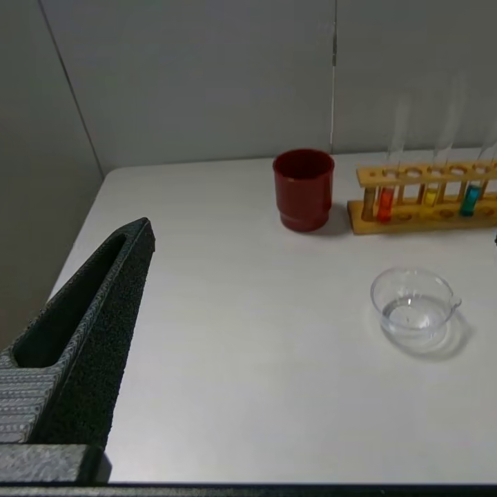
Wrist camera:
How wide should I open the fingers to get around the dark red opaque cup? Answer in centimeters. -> 7.2
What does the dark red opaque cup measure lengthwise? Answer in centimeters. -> 11.4
